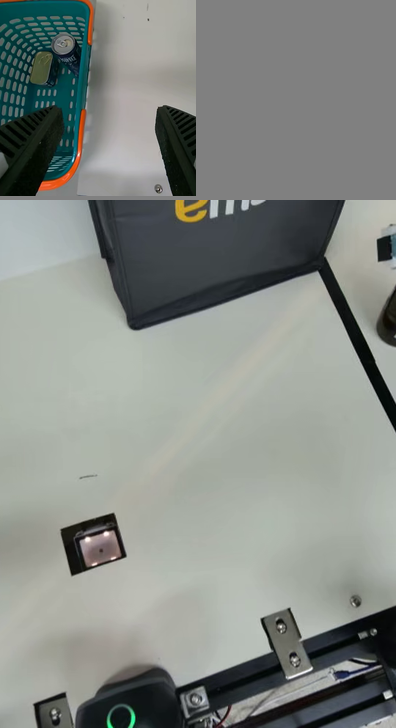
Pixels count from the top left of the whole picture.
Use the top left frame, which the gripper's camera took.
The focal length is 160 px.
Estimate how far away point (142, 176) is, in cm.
29.6
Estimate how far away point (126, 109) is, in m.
0.33
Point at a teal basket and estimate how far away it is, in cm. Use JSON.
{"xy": [83, 81], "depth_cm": 27.9}
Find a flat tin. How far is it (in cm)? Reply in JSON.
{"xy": [41, 68], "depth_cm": 45.7}
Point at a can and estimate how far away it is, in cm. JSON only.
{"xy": [64, 44], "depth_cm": 35.3}
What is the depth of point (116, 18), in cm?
37.8
